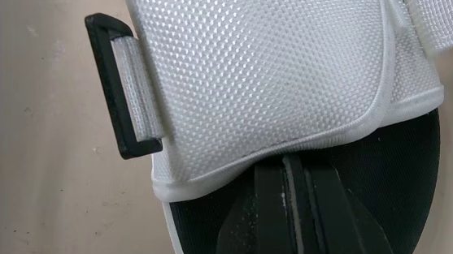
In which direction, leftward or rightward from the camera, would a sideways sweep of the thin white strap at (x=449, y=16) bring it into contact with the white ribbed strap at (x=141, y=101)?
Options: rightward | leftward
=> leftward
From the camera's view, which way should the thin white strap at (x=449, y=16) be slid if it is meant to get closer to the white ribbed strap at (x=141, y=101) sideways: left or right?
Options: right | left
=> left
